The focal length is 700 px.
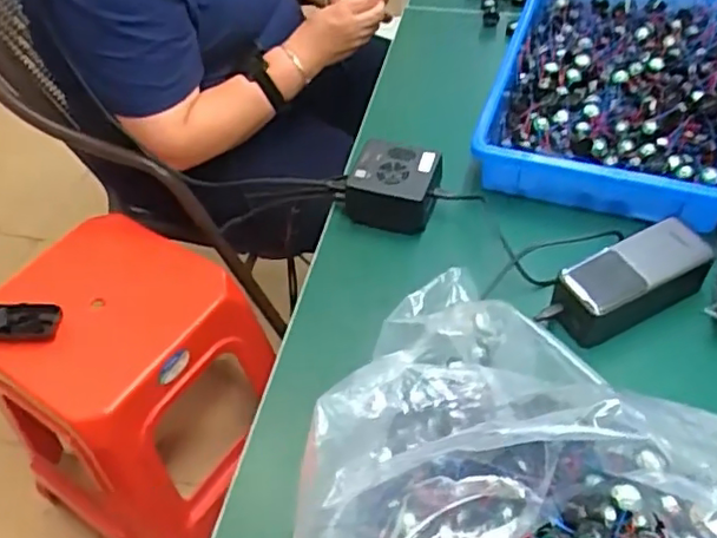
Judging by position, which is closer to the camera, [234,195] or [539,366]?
[539,366]

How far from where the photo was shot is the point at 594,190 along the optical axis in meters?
0.666

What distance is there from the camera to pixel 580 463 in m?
0.386

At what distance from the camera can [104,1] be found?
0.849m

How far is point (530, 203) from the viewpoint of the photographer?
701 mm

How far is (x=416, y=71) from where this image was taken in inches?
34.71

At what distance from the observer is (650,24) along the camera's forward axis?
2.750 feet

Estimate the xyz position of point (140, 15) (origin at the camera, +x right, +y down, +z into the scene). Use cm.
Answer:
(-26.4, -30.7, 85.7)

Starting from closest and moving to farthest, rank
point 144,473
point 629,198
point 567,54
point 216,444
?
point 629,198 < point 567,54 < point 144,473 < point 216,444

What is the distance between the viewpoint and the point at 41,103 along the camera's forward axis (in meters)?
1.241

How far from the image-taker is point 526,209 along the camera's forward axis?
2.283 feet

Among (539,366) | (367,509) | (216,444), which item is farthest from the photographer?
(216,444)

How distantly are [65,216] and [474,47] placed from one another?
49.77 inches

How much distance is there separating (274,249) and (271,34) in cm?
33.0

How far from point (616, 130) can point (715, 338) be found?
0.758 ft

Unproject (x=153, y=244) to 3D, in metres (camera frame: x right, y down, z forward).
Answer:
(-0.310, -0.037, 1.068)

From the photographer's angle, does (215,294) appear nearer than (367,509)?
No

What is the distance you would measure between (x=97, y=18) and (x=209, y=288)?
379mm

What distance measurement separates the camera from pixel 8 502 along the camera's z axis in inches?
52.71

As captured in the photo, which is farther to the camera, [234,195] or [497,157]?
[234,195]

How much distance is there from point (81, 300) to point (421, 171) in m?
0.573

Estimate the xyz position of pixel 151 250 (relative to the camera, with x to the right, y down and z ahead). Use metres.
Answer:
(-0.309, -0.027, 1.051)

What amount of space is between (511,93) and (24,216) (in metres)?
1.464
